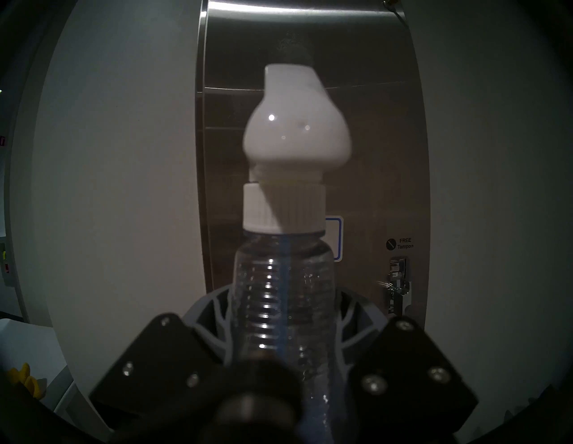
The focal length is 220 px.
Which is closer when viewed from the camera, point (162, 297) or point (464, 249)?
point (162, 297)

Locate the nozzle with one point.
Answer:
(295, 124)

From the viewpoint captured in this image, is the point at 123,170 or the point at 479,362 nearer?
the point at 123,170

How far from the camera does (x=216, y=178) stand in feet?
0.802

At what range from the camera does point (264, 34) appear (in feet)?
0.785

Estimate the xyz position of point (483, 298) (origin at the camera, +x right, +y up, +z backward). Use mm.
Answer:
(421, -161, -391)

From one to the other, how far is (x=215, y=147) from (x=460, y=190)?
377mm

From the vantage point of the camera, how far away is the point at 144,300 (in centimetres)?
28.1

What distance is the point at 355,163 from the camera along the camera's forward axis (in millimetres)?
270

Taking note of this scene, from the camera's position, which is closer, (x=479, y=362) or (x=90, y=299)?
(x=90, y=299)

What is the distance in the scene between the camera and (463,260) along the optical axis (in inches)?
14.03

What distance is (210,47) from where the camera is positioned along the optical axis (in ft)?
0.755

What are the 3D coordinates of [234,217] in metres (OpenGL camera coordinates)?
(-0.060, 0.006, -0.251)

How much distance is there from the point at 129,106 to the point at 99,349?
36.6 cm

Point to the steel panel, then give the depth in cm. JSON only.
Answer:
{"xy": [372, 139], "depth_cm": 27.2}

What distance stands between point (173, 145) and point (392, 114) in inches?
11.19

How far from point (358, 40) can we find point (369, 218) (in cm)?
24.5

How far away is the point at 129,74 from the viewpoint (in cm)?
24.8

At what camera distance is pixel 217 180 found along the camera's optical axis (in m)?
0.245
